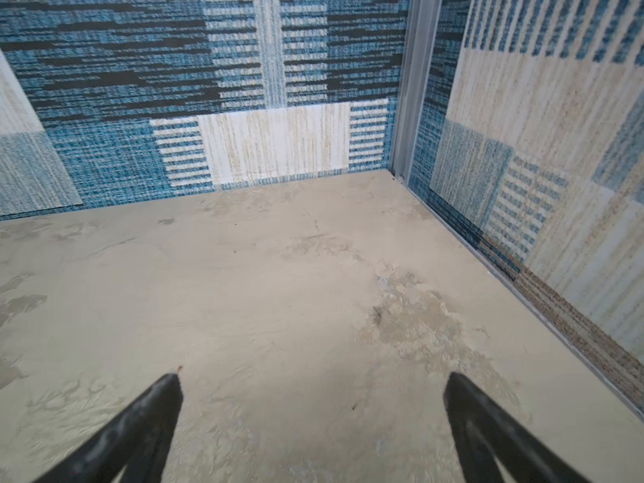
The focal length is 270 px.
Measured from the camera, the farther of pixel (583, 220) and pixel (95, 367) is pixel (583, 220).
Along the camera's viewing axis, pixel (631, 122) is 21.6 cm out.
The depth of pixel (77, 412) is 19.6 cm.
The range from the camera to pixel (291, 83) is 43.1 cm.
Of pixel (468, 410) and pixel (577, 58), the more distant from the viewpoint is pixel (577, 58).
